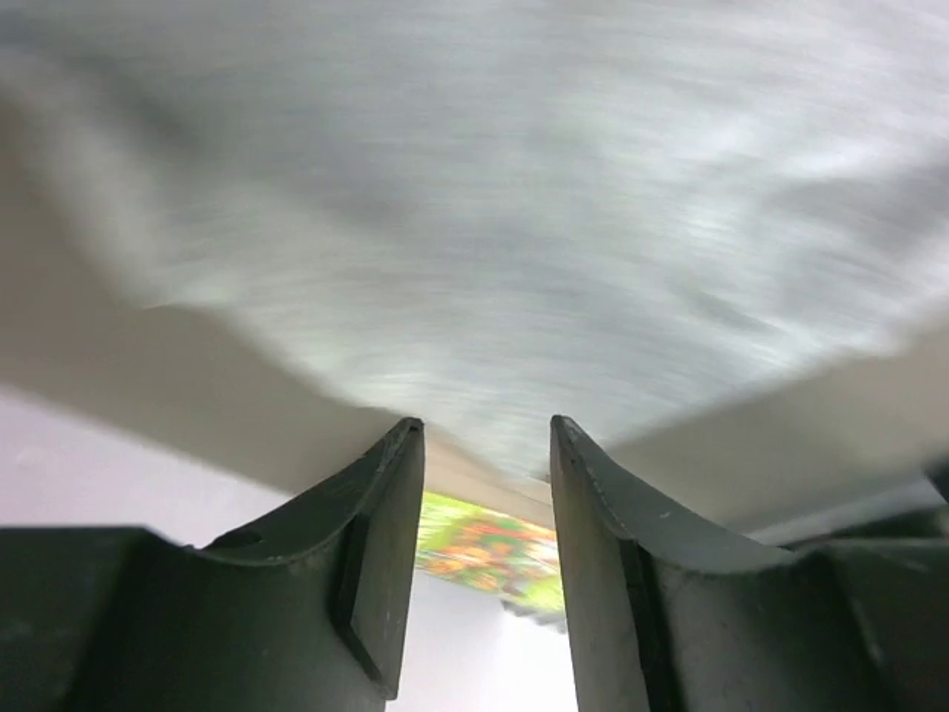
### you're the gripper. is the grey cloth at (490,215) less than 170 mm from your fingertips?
yes

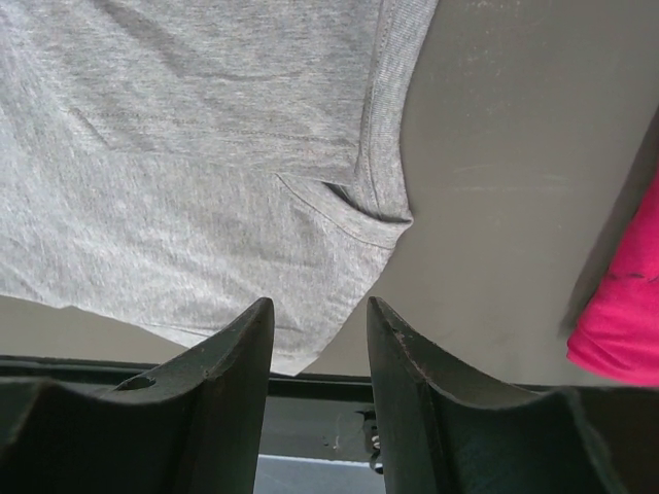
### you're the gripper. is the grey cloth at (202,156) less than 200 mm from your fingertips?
yes

